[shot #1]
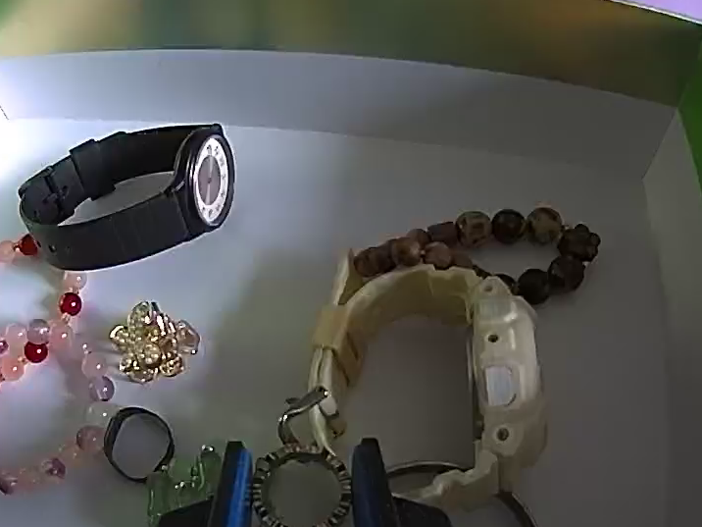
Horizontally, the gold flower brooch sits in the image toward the left.
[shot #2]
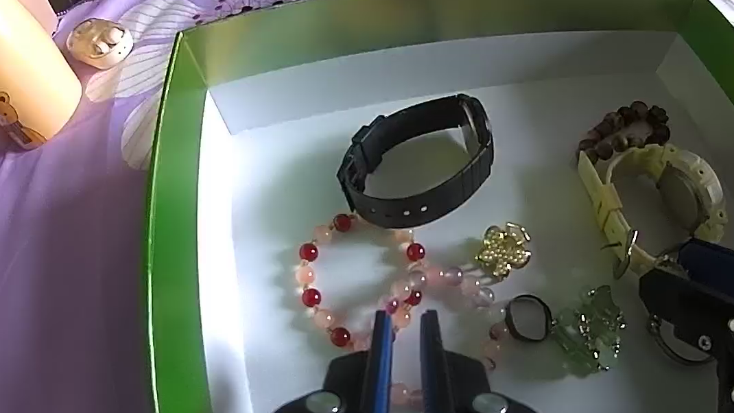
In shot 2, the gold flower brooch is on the right.
